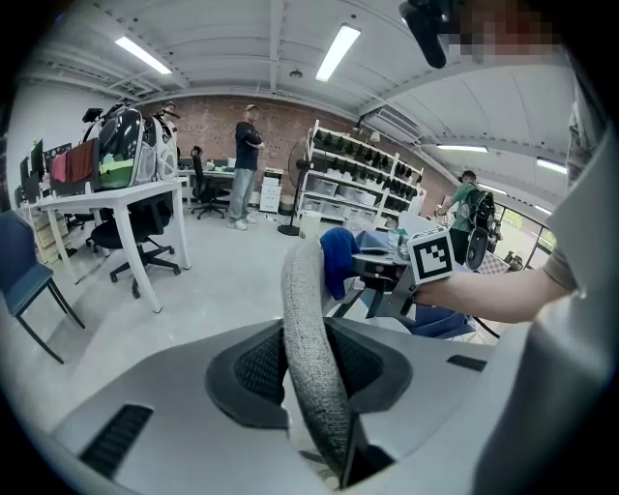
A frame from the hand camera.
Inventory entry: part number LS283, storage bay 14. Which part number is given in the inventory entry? The part number given is LS283.
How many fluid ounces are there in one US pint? 16 fluid ounces
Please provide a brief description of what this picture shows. A wide-angle gripper view shows a bright workshop or office with desks, chairs, shelving and several people.
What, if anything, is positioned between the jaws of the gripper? A long, grey, textured object
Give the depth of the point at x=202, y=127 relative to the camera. 7.5 ft
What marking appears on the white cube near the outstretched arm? The cube bears a black and white square marker pattern.
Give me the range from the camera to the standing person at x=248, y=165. 5.6 ft
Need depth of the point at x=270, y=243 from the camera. 6.3 ft
